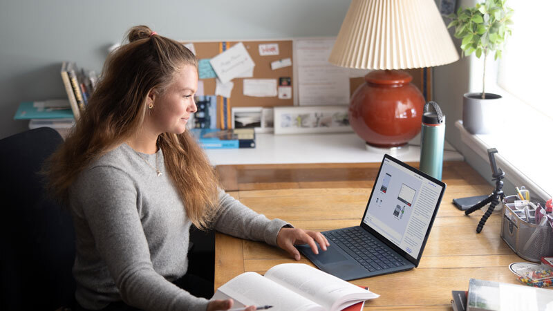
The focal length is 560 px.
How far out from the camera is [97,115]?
1307 millimetres

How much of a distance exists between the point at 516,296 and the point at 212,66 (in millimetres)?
1647

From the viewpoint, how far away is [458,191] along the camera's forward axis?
68.8 inches

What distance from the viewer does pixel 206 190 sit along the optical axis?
151 centimetres

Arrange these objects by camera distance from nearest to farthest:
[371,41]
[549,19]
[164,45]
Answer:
1. [164,45]
2. [549,19]
3. [371,41]

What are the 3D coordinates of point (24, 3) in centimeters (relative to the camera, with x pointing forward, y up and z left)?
(234, 63, 105)

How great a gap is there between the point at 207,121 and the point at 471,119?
3.68 feet

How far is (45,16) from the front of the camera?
2357mm

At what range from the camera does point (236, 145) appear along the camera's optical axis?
2.26m

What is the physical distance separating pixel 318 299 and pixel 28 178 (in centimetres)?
86

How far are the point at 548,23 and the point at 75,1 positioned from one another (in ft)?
5.91

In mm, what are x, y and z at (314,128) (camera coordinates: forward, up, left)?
(2436, 118, -163)

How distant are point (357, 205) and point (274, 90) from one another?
0.94 metres

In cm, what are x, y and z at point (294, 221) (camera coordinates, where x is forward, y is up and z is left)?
(155, -18, -5)

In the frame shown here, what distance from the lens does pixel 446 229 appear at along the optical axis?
4.92ft

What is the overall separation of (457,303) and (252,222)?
0.56 metres

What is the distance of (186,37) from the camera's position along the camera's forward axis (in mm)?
2412

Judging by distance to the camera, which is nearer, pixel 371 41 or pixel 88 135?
pixel 88 135

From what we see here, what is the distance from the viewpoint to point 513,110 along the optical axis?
1.88 metres

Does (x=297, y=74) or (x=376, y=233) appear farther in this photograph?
(x=297, y=74)

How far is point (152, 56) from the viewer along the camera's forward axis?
129 centimetres

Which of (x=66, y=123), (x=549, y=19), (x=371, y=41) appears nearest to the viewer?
(x=549, y=19)

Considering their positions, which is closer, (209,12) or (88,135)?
(88,135)
